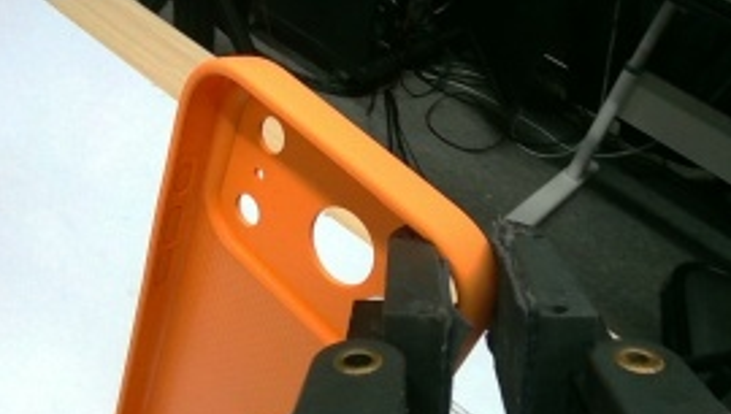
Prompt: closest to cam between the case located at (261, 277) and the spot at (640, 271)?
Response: The case located at (261, 277), I think.

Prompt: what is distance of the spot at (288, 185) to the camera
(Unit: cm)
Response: It's roughly 10.5 centimeters from the lens.

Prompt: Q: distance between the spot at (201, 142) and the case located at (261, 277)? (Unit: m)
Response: Roughly 0.028 meters in a straight line.

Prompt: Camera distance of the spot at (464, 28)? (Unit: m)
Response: Around 2.039 meters.

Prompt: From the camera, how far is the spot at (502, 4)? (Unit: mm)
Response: 1890 millimeters or so.

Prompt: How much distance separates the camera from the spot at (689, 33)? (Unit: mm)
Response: Close to 1472 millimeters.

